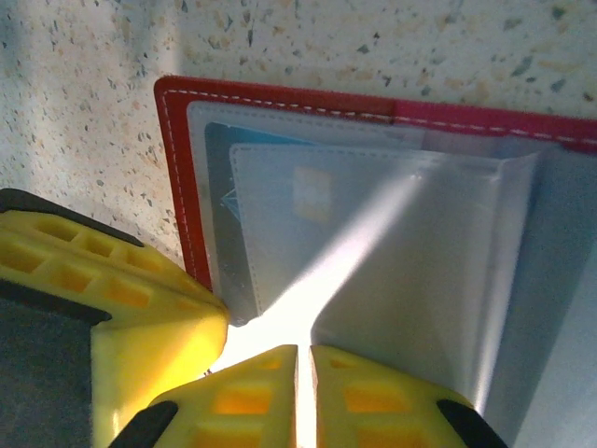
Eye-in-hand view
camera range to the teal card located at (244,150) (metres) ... 0.08
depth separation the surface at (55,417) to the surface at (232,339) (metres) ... 0.04
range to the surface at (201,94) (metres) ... 0.08
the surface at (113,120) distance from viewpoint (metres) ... 0.12
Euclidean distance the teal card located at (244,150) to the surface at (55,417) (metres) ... 0.07
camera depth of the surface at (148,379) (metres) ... 0.08
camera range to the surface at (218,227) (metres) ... 0.09
